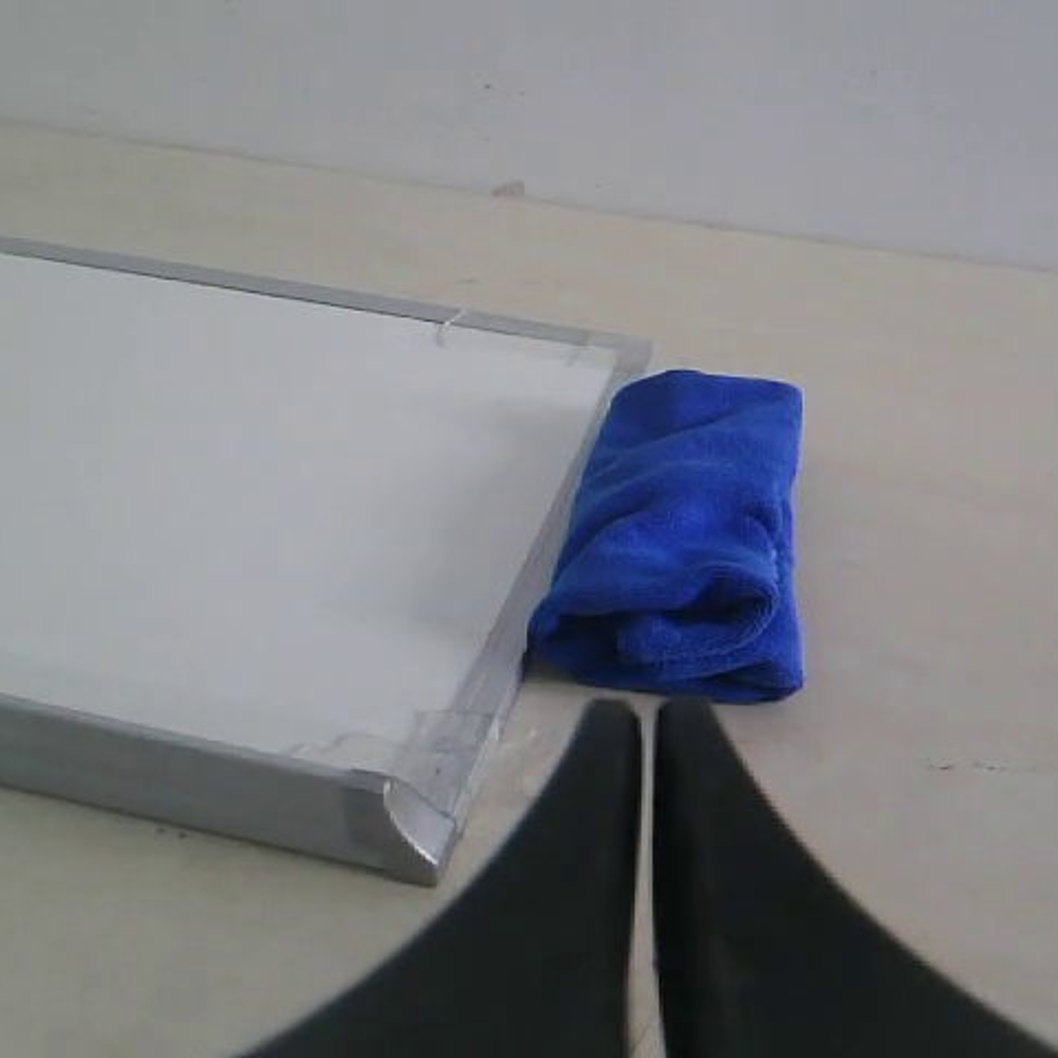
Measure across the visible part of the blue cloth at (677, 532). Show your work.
Physical size ≈ 8.2 cm
Edges: (569, 520), (792, 546)
Apparent size = √((792 - 569)² + (546 - 520)²) = 225 px
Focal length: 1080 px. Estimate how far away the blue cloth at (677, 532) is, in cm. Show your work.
Depth = focal length · physical size / apparent size = 1080 · 8.2 / 225 = 39.4 cm
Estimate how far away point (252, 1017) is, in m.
0.266
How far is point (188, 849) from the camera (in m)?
0.301
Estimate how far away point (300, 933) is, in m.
0.284
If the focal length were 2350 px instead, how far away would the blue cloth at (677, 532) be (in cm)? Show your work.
Depth = focal length · physical size / apparent size = 2350 · 8.2 / 225 = 85.6 cm
